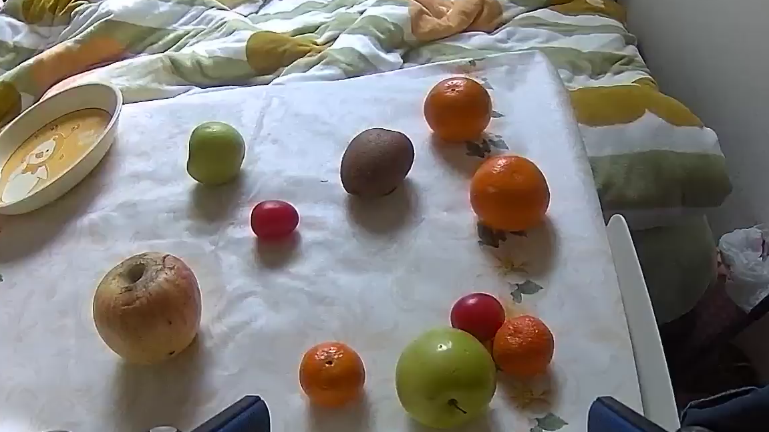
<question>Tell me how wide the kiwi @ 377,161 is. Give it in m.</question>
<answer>Approx. 0.051 metres</answer>
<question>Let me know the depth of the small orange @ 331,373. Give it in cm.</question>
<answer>Approx. 26.0 centimetres</answer>
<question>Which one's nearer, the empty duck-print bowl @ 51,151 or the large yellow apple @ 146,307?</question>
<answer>The large yellow apple</answer>
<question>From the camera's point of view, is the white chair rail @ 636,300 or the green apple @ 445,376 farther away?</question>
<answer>The white chair rail</answer>
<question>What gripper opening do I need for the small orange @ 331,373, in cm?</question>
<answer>Approx. 3.7 centimetres</answer>
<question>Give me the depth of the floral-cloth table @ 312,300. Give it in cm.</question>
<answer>Approx. 32.0 centimetres</answer>
